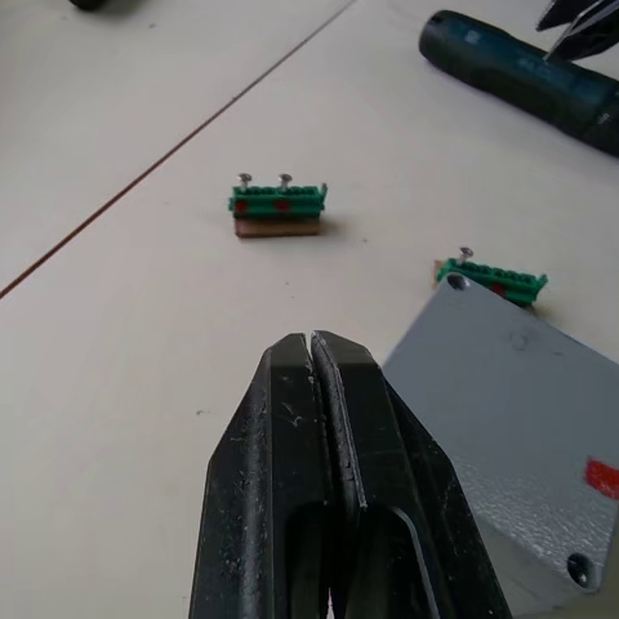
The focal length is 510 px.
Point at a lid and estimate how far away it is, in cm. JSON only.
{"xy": [533, 386], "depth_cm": 15.5}
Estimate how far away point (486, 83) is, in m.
0.362
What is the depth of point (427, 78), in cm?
37.8
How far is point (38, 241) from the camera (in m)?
0.237
